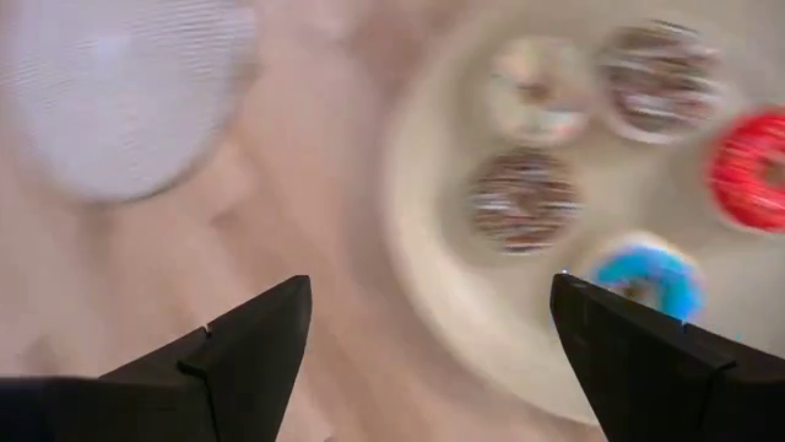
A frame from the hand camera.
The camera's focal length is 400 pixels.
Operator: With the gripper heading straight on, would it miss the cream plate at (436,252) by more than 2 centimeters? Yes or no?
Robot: Yes
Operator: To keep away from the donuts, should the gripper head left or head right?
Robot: left
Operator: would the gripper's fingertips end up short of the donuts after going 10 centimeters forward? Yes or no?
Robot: No
